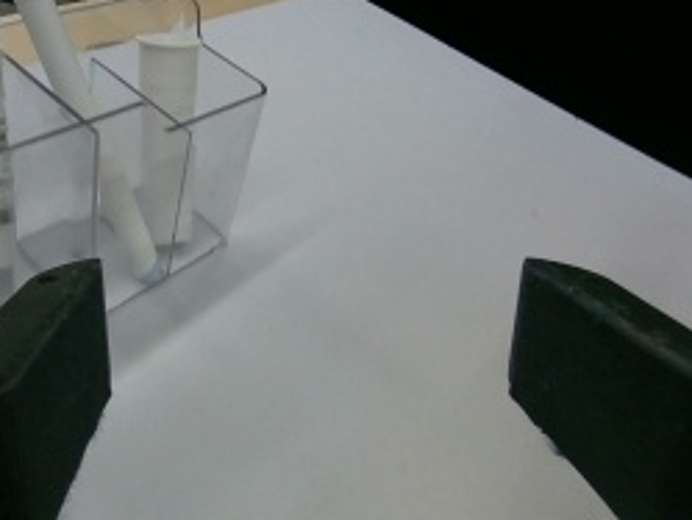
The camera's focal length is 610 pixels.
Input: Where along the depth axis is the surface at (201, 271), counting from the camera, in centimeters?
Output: Around 27.6 centimeters.
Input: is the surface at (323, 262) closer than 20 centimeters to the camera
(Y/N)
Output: N.
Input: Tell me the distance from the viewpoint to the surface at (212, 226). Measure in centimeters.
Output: Around 27.2 centimeters.
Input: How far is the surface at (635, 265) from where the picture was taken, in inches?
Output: Around 15.2 inches.
